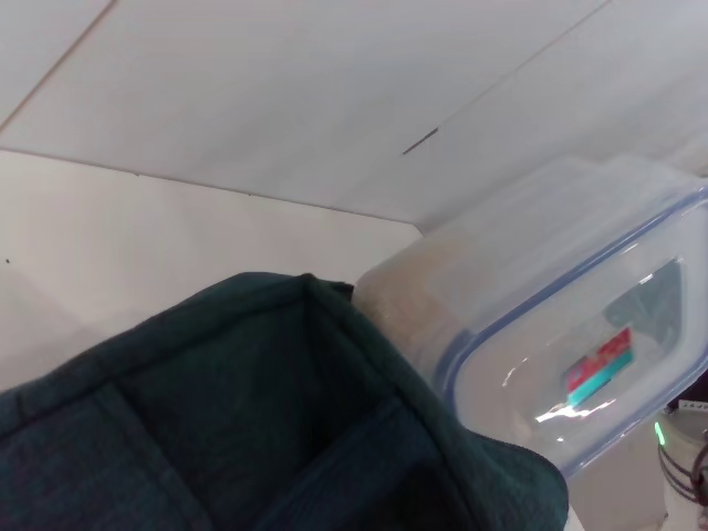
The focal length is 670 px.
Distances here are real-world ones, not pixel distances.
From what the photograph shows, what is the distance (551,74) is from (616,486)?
1.29 meters

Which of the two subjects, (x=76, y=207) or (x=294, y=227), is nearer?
(x=76, y=207)

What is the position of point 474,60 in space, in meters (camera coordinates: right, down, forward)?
(0.106, -0.175, 0.567)

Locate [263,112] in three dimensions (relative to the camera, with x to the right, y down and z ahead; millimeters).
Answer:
(-62, -117, 501)

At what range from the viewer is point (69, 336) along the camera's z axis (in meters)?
0.39

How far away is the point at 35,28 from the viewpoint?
1.117 feet

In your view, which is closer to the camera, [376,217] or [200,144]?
[200,144]

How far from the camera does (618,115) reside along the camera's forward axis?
888mm

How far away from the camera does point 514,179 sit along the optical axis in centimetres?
94.7

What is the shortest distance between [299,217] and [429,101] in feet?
0.56

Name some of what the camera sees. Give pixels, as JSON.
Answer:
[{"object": "lunch box", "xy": [552, 333]}]

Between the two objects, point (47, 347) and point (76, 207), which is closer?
point (47, 347)

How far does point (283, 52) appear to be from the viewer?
1.457 ft

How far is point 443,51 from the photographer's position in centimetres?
53.1

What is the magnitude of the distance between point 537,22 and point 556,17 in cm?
1.9

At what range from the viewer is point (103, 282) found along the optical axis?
0.43 metres

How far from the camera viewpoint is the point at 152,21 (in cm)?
36.9

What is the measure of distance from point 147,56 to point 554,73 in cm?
42.6
